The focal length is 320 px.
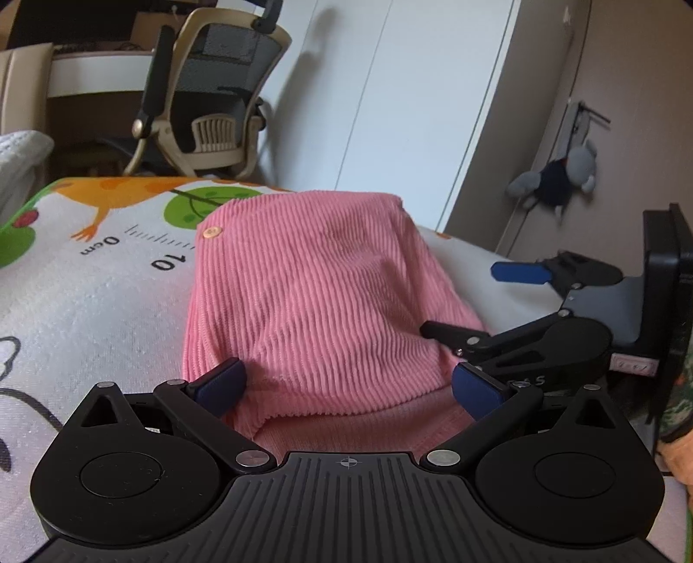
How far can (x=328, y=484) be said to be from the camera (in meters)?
0.053

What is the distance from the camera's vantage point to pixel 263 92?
116.4cm

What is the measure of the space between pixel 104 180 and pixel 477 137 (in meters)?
0.753

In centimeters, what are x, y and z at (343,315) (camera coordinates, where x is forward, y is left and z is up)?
(15.2, 0.2, -1.4)

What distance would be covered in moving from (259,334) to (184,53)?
2.852 feet

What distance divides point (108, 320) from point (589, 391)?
0.804 ft

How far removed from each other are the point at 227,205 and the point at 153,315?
0.303 feet

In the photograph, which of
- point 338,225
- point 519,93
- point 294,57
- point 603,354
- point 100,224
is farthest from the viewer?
point 294,57

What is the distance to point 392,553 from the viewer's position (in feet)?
0.120

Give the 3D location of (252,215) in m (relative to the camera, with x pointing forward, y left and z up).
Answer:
(0.200, 0.062, 0.045)

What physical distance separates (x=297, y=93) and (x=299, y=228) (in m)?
1.104

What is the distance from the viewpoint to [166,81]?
0.605m

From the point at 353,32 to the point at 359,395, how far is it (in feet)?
3.584

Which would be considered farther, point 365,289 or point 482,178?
point 482,178

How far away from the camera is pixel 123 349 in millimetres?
152

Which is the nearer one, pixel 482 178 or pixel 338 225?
pixel 338 225

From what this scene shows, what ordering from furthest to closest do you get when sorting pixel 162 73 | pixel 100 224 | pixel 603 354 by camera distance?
pixel 162 73, pixel 100 224, pixel 603 354

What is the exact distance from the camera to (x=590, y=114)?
0.778 meters

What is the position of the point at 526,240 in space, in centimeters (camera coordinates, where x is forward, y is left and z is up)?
(108.7, -67.6, 17.3)

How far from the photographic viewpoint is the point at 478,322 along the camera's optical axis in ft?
0.727

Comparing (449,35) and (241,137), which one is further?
(241,137)

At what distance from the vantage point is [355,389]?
5.51 inches

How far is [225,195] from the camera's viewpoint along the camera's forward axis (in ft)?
1.273
